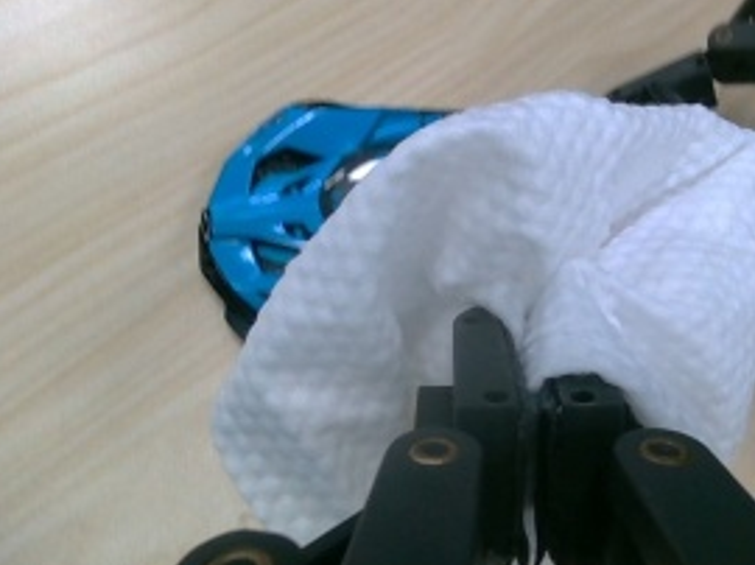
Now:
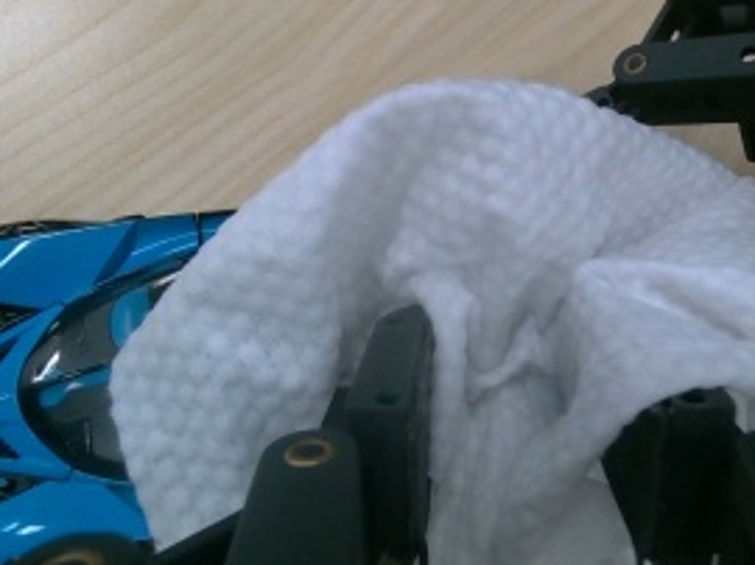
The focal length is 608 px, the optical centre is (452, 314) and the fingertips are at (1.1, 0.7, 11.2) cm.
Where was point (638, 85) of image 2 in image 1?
[723, 52]
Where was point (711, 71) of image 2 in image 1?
out of view
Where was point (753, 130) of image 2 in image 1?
out of view
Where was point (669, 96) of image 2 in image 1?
[745, 61]
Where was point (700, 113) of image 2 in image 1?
out of view
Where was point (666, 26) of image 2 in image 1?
[745, 11]
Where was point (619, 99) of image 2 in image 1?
[710, 61]
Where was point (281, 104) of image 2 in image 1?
[447, 54]
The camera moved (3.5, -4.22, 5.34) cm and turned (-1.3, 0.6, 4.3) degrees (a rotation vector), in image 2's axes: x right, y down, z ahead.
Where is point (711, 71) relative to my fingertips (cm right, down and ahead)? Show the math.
Match in image 1: out of view, so can't triangulate
Depth by eye ≈ 12.5 cm
Right of the camera = (x − centre x) × depth ÷ focal length = (711 − 452) × 12.5 ÷ 608 = 5.3 cm
Down from the camera = (y − centre y) × depth ÷ focal length = (71 − 314) × 12.5 ÷ 608 = -5.0 cm
From the fingertips = (right, down, depth) − fingertips = (5.3, -5.0, 12.5) − (1.1, 0.7, 11.2) = (4.2, -5.7, 1.3) cm
Between the fingers? no
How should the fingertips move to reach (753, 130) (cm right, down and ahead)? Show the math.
Match in image 1: out of view, so can't triangulate
Depth by eye ≈ 14.6 cm
Right of the camera = (x − centre x) × depth ÷ focal length = (753 − 452) × 14.6 ÷ 608 = 7.2 cm
Down from the camera = (y − centre y) × depth ÷ focal length = (130 − 314) × 14.6 ÷ 608 = -4.4 cm
From the fingertips = (right, down, depth) − fingertips = (7.2, -4.4, 14.6) − (1.1, 0.7, 11.2) = (6.1, -5.1, 3.4) cm
Between the fingers? no
